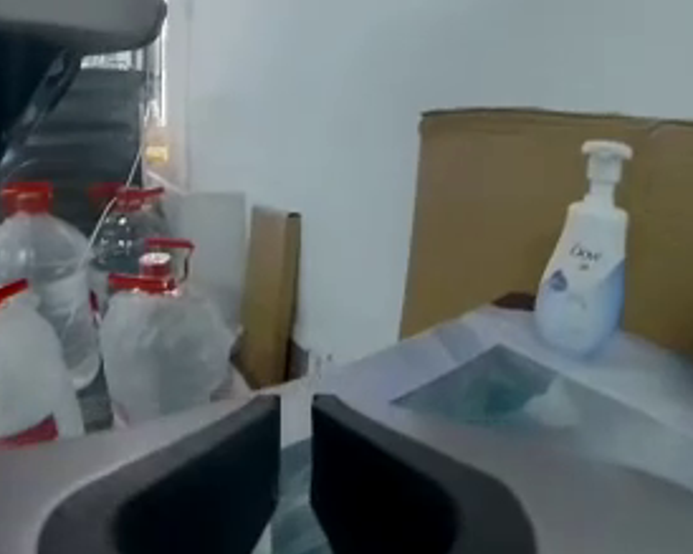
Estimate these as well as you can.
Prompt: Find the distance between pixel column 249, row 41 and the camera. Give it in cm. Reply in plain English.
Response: In camera coordinates, pixel column 249, row 41 has a depth of 90.5 cm.

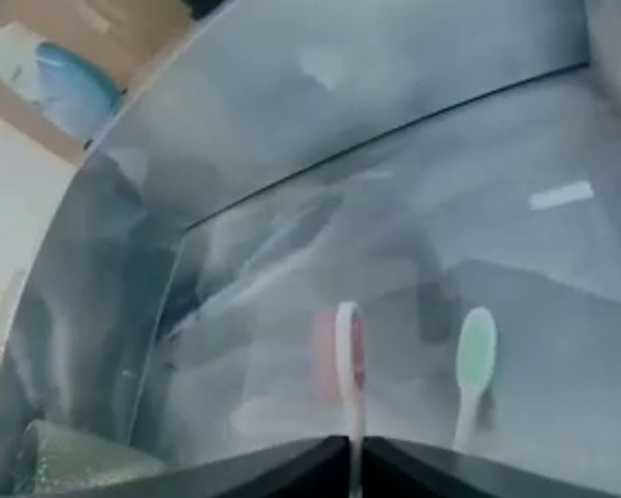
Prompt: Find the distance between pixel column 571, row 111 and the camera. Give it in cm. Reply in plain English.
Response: In camera coordinates, pixel column 571, row 111 has a depth of 14.8 cm.

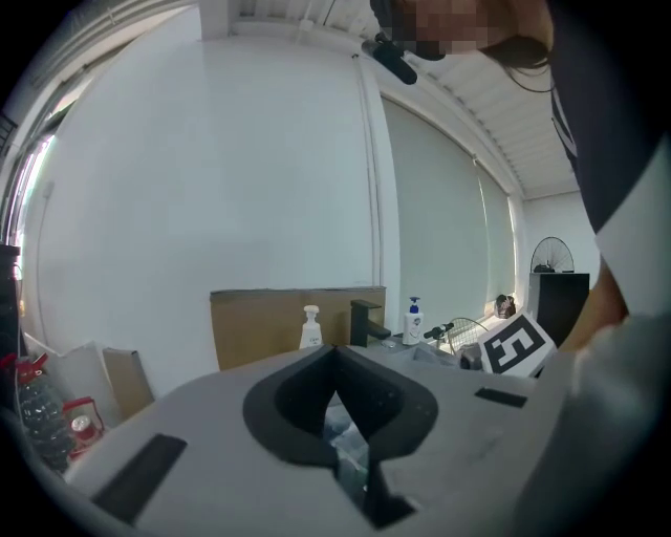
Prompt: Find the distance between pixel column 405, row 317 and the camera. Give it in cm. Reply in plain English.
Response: In camera coordinates, pixel column 405, row 317 has a depth of 51.3 cm.

